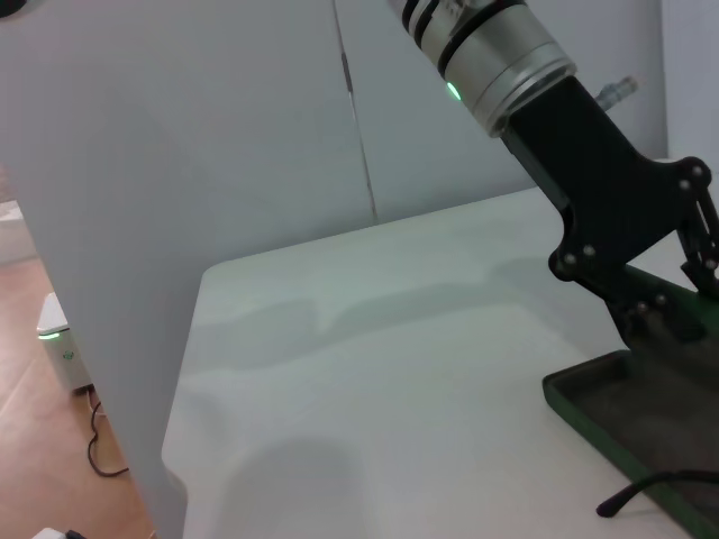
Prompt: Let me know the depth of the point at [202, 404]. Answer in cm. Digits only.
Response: 50.4

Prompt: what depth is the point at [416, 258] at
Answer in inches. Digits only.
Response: 26.9

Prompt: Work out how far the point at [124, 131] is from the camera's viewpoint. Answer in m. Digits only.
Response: 0.701

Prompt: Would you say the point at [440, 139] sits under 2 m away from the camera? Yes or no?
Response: yes

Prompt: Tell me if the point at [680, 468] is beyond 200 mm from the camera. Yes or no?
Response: yes

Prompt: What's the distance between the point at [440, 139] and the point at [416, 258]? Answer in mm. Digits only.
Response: 170

